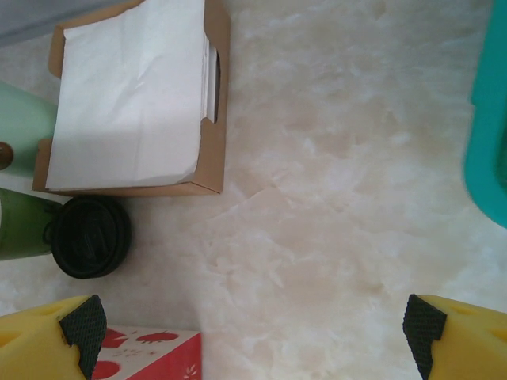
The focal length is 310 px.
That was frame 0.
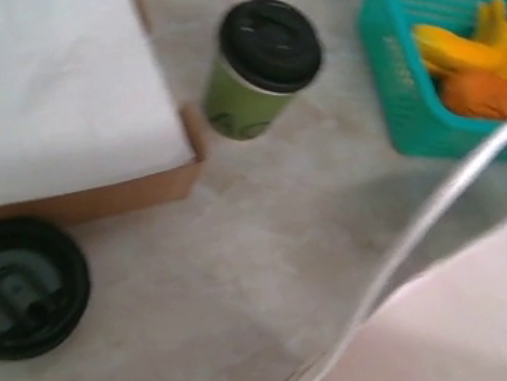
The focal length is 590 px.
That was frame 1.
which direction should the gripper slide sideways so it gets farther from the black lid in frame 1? right
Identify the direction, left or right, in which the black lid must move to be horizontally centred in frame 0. right
